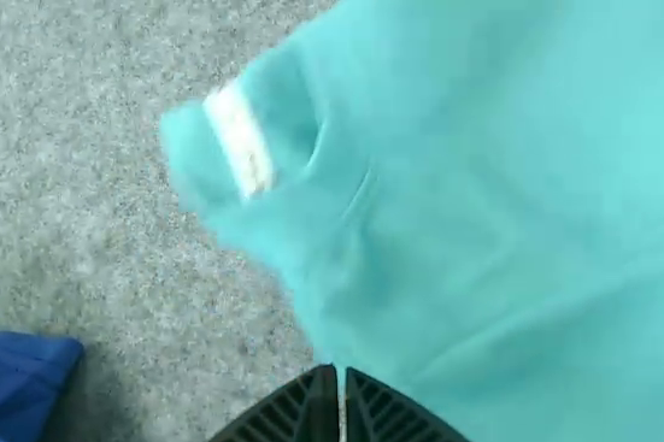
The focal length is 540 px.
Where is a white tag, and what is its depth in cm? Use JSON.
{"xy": [241, 143], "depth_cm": 18.2}
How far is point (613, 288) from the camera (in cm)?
15.6
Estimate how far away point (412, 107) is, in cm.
17.1
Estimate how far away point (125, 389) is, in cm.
20.1
